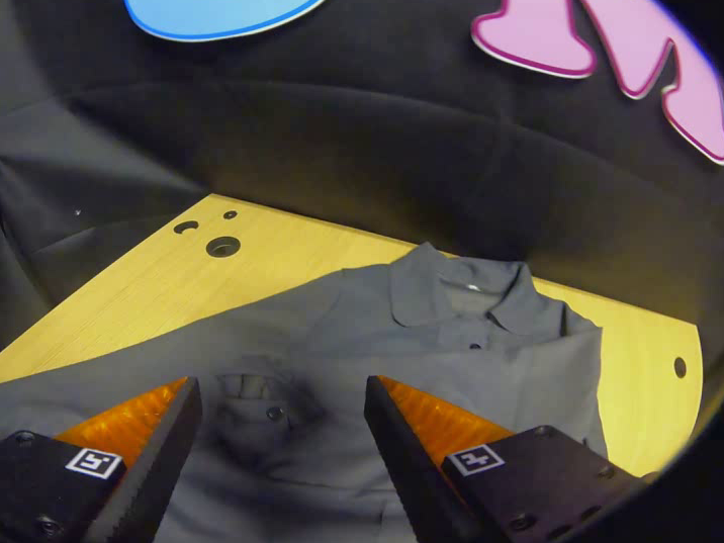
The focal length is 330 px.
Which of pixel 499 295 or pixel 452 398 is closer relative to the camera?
pixel 452 398

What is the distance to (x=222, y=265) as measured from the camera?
1.471 ft

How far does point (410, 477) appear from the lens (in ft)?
0.28

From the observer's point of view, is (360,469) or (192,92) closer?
(360,469)

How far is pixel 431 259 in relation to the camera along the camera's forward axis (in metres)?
0.46

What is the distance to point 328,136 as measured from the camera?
1.203ft

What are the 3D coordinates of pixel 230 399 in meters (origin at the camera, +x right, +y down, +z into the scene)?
(-0.115, 0.141, 0.266)

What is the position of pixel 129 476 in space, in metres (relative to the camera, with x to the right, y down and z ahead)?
(-0.057, 0.068, 0.055)

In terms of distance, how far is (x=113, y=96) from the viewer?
346 mm

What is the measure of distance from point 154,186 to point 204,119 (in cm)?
24.9

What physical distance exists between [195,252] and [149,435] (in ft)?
1.44

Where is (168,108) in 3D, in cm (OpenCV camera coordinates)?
(-27.5, -27.8, 36.2)

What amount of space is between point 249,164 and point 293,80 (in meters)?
0.20

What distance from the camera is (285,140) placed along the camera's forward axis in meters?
0.39

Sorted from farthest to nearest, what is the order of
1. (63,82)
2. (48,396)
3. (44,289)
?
(44,289)
(63,82)
(48,396)

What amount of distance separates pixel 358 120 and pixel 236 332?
30.7 cm

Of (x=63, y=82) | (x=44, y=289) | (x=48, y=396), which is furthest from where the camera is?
(x=44, y=289)

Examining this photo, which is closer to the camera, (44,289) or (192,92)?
(192,92)

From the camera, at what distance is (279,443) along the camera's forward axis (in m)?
0.24

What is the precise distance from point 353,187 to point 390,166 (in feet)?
0.25

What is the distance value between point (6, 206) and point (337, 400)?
825 millimetres

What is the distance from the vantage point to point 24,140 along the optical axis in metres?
0.30

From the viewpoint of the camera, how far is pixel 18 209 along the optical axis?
1.317ft
